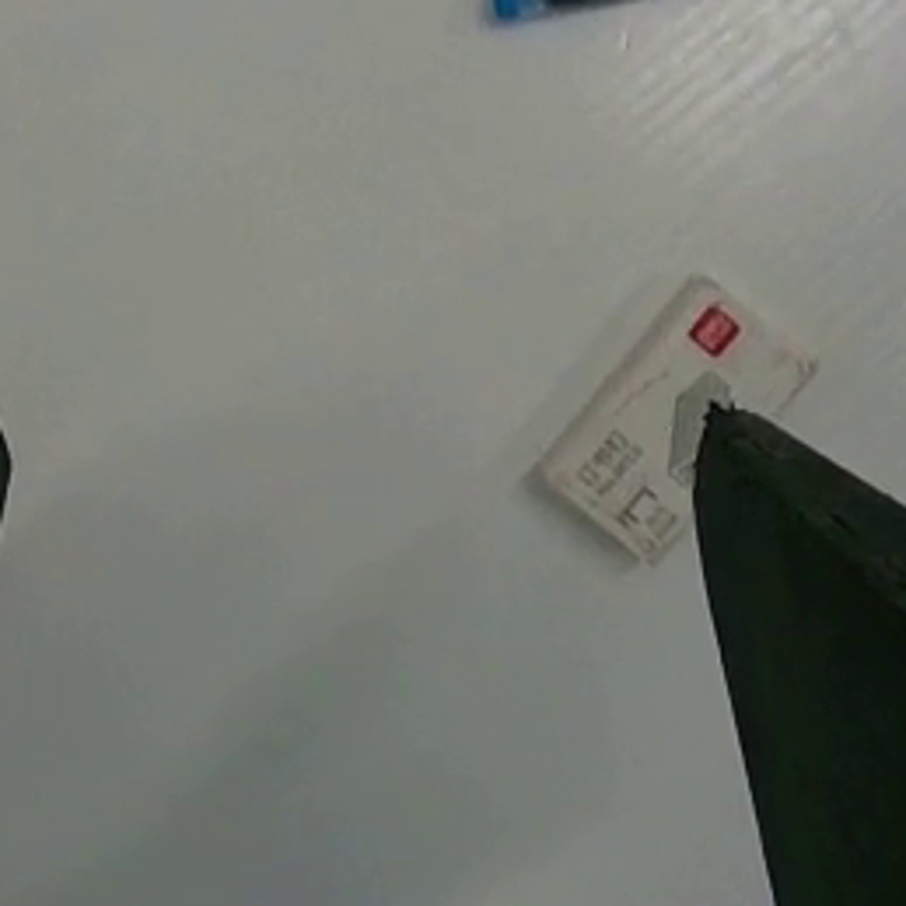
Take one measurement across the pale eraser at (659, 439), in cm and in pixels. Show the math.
Physical span ≈ 5.7 cm
Edge pixels: (592, 523), (757, 319)
Span in pixels = √((757 − 592)² + (523 − 319)²) = 262 px
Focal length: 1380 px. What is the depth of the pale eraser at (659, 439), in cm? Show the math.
Depth = focal length × physical span ÷ span in pixels = 1380 × 5.7 ÷ 262 = 30.0 cm
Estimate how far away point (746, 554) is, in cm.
12.9
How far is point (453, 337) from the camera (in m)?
0.30
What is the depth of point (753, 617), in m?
0.13
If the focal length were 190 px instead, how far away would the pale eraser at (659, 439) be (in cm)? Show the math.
Depth = focal length × physical span ÷ span in pixels = 190 × 5.7 ÷ 262 = 4.1 cm
